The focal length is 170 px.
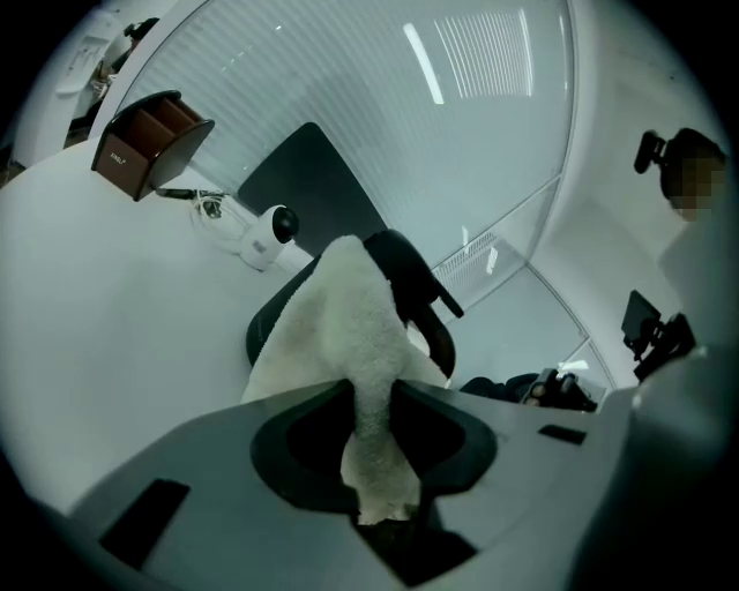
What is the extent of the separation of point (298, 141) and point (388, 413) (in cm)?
46.2

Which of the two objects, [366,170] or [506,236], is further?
[506,236]

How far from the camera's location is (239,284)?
0.23 metres

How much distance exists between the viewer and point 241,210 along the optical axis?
0.33 meters

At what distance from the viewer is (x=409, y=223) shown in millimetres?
618

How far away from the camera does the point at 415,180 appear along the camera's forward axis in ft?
1.60

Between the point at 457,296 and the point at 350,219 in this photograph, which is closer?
the point at 350,219

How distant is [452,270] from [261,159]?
1.05m

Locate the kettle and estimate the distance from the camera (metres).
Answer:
[407,271], 0.144 metres

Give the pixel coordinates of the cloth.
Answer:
[346,329]

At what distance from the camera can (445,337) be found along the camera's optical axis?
0.468ft

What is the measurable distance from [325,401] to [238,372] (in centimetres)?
15.3

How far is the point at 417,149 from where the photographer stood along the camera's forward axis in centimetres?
40.8

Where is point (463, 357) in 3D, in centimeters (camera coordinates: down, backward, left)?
(66.7, -168.1, -102.8)

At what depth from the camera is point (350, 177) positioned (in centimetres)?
38.4

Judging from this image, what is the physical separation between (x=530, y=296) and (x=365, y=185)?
6.772 feet

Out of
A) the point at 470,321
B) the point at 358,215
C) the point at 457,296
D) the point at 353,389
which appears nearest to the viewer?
the point at 353,389

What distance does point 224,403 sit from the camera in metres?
0.12

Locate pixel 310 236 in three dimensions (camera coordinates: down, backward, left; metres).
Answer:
(-0.172, -0.477, 0.167)
